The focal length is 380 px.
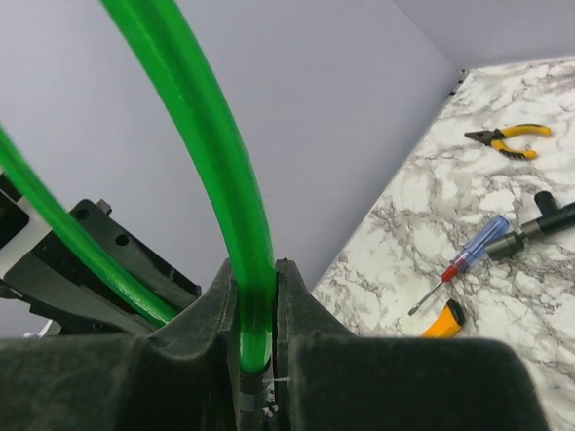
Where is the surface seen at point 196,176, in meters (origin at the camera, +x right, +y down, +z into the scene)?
(-0.179, -0.076, 0.749)

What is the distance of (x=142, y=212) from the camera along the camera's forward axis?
73.7 cm

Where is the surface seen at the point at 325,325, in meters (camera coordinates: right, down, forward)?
(0.008, 0.024, 0.084)

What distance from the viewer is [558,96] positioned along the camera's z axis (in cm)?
58.1

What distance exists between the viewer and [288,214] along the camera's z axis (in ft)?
2.756

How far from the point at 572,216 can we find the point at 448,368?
0.527 metres

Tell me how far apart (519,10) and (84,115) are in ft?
2.415

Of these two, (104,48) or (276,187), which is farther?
(276,187)

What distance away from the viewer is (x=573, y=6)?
1.730 feet

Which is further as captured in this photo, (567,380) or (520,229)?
(520,229)

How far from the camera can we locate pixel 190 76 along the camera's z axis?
0.079 metres

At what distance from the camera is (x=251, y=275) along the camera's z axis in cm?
10.8

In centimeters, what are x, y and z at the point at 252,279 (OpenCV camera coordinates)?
(-1.0, 1.8, 10.9)

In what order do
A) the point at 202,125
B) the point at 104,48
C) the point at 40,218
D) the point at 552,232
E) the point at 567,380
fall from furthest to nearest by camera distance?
the point at 104,48 > the point at 552,232 > the point at 567,380 > the point at 40,218 > the point at 202,125

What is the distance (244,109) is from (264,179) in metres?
0.148

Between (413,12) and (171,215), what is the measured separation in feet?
2.081

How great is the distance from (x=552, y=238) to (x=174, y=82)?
535 mm

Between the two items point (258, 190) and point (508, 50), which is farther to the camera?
point (508, 50)

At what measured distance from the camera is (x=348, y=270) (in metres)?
0.786

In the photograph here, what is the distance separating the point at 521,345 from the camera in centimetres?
44.1

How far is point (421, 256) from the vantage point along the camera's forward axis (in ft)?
2.099

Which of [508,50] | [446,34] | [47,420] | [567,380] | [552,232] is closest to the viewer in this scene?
[47,420]

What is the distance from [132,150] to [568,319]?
70.0 cm
